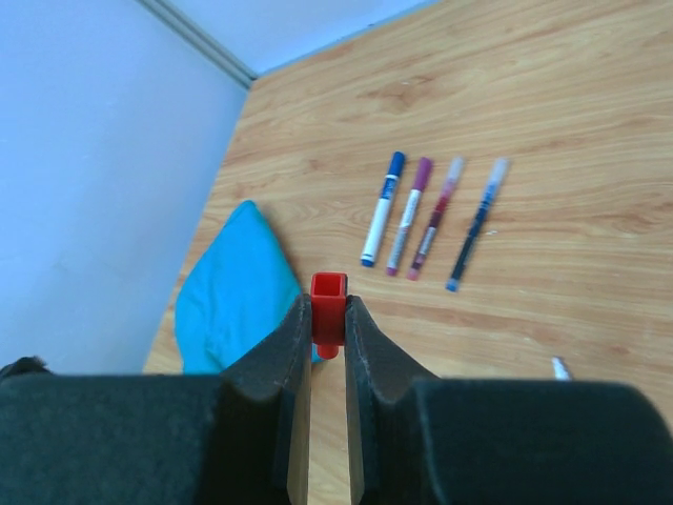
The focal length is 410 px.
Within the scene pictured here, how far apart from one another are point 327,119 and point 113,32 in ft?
1.423

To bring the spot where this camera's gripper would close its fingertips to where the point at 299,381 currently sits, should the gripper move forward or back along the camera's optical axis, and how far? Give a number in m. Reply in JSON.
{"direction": "back", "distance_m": 0.067}

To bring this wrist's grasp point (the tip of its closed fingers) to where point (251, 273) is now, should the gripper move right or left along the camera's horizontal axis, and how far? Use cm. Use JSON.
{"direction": "left", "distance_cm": 10.6}

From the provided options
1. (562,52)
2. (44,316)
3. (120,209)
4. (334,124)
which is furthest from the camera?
(120,209)

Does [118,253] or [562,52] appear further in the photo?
[118,253]

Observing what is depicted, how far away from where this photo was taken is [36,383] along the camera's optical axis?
34 mm

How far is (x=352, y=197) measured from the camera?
1.750 ft

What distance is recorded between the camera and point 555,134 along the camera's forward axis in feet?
1.253

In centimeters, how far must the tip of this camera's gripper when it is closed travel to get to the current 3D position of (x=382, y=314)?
29.5

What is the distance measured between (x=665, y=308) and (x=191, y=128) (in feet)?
2.666

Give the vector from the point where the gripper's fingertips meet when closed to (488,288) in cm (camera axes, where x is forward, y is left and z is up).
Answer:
(22.0, -14.7, -1.6)

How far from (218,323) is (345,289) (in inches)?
18.61

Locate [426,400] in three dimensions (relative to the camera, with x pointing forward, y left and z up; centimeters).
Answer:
(3.4, -0.8, -1.3)

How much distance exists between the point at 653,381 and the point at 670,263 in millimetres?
84

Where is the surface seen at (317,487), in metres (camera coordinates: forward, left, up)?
(0.405, 0.016, -0.237)

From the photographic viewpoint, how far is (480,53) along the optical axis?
19.02 inches

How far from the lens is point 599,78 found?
374 mm

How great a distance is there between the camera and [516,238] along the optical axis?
36.9 centimetres

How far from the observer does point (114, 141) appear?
73.1 centimetres

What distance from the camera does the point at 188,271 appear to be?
750mm

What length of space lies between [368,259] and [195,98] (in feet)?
1.952

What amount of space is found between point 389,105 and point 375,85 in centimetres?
5.8

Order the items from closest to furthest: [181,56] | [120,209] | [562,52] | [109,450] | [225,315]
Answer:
[109,450], [562,52], [225,315], [120,209], [181,56]

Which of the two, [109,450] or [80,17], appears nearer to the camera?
[109,450]

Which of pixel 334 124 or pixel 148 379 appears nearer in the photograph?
pixel 148 379

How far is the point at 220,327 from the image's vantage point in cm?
56.7

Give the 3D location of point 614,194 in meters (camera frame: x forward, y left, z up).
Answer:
(0.330, -0.229, 0.045)
